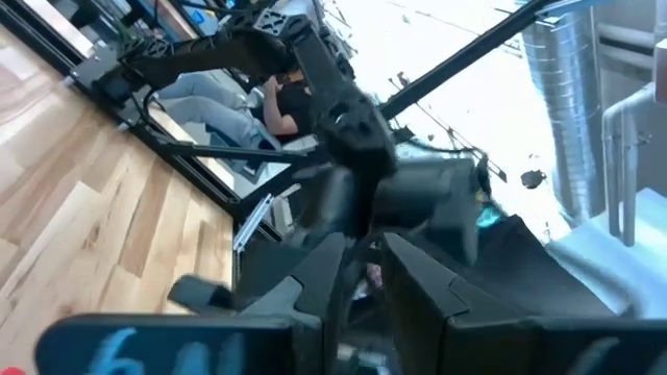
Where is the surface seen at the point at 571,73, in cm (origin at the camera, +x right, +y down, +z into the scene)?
(187.0, -92.7, 264.9)

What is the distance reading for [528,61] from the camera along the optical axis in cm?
278.9

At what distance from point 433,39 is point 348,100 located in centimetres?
515.3

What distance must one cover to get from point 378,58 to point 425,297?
5.61 meters

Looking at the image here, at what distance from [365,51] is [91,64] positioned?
5167 mm

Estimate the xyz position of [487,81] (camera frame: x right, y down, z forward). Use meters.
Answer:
(1.830, -1.312, 4.058)

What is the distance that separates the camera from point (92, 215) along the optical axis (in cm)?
46.4

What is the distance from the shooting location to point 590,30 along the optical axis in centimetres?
245.0

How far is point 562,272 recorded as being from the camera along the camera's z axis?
1907 millimetres

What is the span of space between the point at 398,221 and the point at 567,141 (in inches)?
141.13

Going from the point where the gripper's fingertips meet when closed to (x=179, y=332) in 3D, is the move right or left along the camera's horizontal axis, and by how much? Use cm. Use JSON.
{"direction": "left", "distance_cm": 2.6}

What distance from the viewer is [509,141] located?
14.708 ft

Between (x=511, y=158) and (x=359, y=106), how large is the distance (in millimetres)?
5024

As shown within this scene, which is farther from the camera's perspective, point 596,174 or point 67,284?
point 596,174

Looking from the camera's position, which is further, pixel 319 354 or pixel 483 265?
pixel 483 265

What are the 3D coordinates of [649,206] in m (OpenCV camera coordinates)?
(2.842, 0.149, 3.026)

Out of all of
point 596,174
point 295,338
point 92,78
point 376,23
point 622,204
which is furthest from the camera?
point 376,23

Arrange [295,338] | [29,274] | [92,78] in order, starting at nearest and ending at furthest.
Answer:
[295,338] → [29,274] → [92,78]

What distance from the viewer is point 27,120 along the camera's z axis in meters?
0.46

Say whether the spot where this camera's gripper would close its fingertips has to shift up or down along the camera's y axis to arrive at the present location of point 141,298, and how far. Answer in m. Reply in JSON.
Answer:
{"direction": "down", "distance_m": 0.128}

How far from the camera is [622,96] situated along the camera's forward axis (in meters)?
2.75

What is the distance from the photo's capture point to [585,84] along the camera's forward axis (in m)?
2.72

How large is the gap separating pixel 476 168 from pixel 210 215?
24.90 inches

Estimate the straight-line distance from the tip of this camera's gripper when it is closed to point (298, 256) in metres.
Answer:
0.07

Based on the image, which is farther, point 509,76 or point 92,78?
point 509,76

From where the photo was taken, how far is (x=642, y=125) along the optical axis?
2219mm

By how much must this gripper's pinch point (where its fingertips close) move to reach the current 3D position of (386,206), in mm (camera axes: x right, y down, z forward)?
(24, -8, 121)
